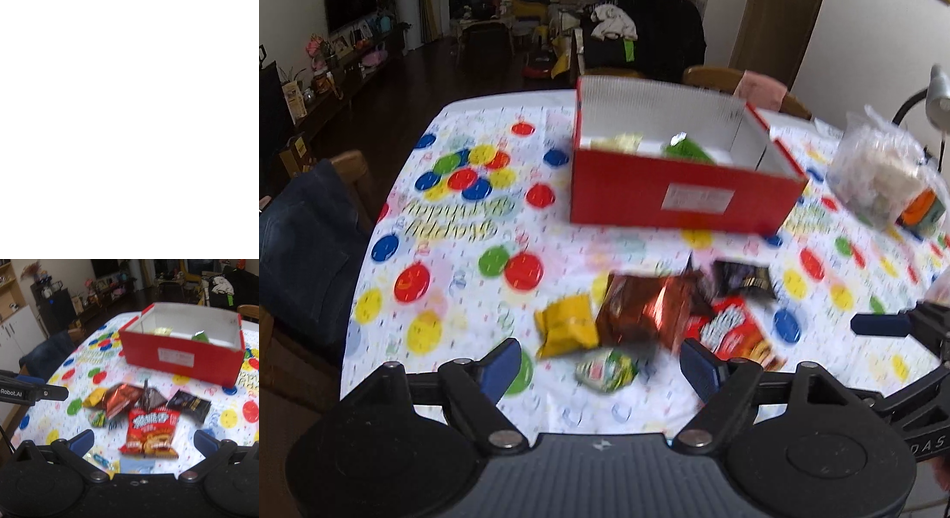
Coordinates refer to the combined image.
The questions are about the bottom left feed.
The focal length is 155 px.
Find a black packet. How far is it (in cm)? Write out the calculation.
Location: (189, 405)
Opposite edges: (184, 414), (194, 395)
Apparent size = √((194 - 184)² + (414 - 395)²) = 21 px
Real size ≈ 4.0 cm
Depth = focal length × real size / apparent size = 155 × 4.0 / 21 = 29.5 cm
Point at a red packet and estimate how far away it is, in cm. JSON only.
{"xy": [153, 432], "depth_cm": 24.8}
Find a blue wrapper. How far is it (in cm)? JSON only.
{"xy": [136, 465], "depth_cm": 23.4}
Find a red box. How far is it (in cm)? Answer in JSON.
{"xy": [181, 358], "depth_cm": 31.4}
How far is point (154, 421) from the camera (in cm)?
26.6
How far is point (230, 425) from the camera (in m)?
0.258
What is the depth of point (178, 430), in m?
0.275
